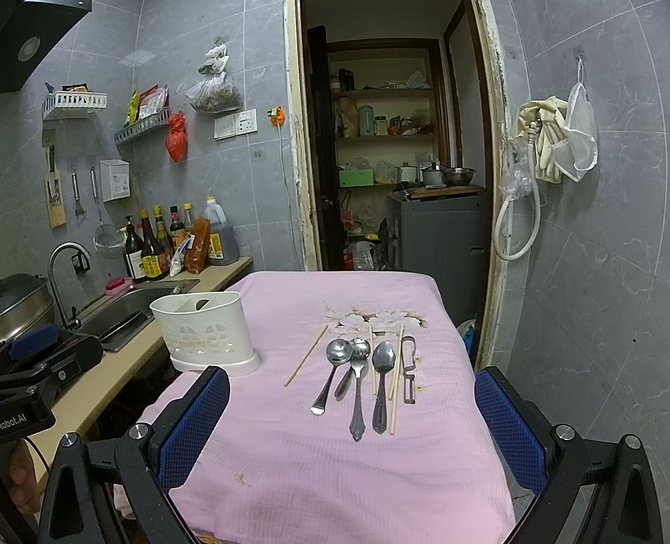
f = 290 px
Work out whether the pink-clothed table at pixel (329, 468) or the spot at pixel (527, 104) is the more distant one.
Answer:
the spot at pixel (527, 104)
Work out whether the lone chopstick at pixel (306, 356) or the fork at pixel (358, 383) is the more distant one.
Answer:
the lone chopstick
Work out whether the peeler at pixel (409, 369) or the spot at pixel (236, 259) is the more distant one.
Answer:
the spot at pixel (236, 259)
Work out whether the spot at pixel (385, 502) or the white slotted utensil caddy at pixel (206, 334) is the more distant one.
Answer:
the white slotted utensil caddy at pixel (206, 334)
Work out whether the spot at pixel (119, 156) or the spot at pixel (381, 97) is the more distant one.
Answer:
the spot at pixel (381, 97)
